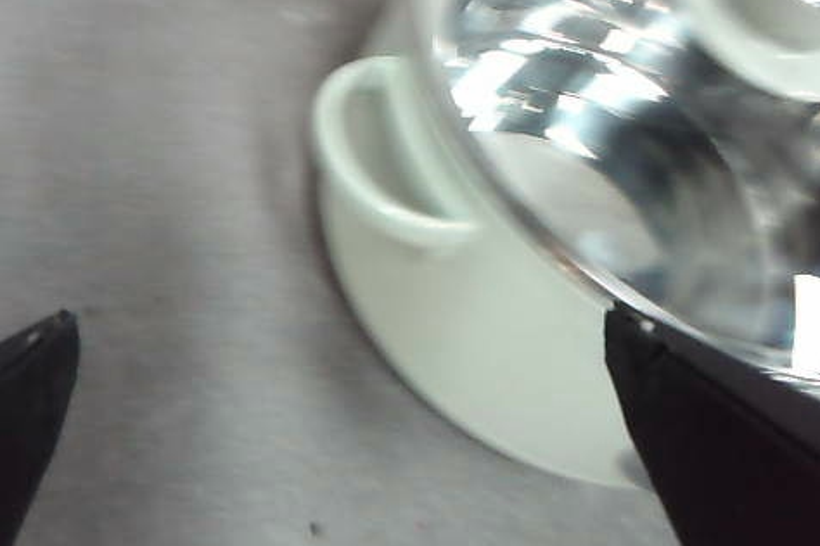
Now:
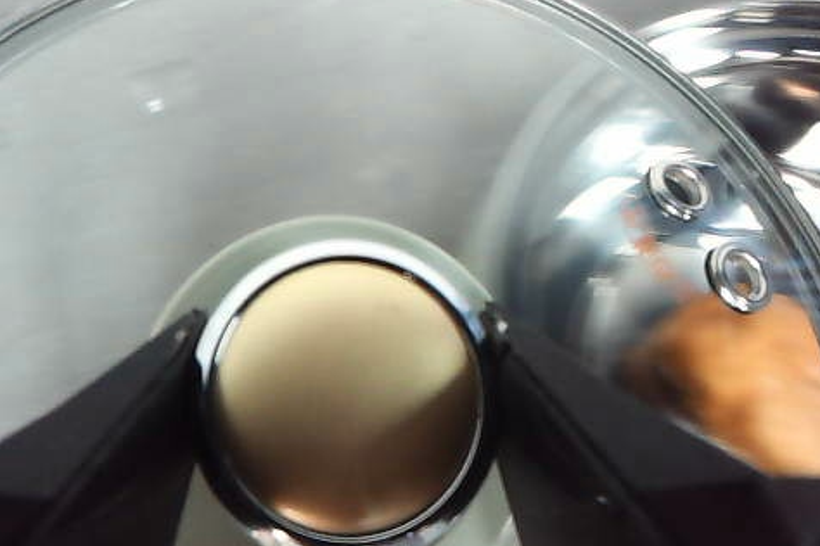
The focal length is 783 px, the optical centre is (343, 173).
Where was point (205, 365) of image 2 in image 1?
moved
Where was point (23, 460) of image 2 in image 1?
on the gripper
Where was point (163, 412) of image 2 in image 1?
on the gripper
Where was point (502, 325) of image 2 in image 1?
on the gripper
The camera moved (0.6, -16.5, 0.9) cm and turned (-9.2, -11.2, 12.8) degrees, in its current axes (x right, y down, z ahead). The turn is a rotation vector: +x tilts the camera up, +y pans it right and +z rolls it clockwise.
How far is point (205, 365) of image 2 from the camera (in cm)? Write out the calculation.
Same point in image 1: it moved, so can't triangulate
Depth ~ 11.4 cm
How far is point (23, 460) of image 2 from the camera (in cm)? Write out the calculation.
Same point in image 1: it moves with the camera, so can't triangulate
Depth ~ 8.3 cm
